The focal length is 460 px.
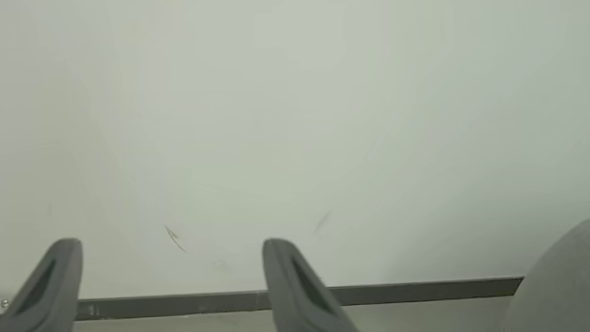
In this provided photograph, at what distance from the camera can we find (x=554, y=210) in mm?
1036

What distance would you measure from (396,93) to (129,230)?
1.707 ft

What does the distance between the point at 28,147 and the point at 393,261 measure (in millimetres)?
739

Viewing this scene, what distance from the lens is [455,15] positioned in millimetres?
801

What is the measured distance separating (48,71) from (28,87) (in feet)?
0.13

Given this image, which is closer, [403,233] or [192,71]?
[192,71]

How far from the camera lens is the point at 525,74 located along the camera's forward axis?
0.88 m

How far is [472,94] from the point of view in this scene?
869 mm

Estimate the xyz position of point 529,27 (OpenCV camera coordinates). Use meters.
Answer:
(0.365, -0.217, 0.843)

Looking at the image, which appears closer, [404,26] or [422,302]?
[404,26]

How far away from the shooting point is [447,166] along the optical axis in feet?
3.01

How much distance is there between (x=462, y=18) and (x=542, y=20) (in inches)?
5.44

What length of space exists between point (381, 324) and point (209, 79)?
60.3cm

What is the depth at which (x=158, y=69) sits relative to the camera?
0.70 meters

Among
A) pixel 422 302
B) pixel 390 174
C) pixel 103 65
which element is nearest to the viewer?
pixel 103 65

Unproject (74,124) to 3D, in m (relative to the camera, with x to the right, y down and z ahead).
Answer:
(-0.353, -0.072, 0.688)

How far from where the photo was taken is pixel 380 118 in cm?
84.0

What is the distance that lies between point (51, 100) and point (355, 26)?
488mm

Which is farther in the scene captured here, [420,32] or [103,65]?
[420,32]

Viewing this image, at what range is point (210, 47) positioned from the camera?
0.71 m

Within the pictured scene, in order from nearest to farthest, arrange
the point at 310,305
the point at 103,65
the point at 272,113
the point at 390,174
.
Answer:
the point at 310,305
the point at 103,65
the point at 272,113
the point at 390,174

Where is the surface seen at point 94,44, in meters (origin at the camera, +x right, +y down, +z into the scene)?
(-0.297, -0.187, 0.656)

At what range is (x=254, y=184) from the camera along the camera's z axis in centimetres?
82.4
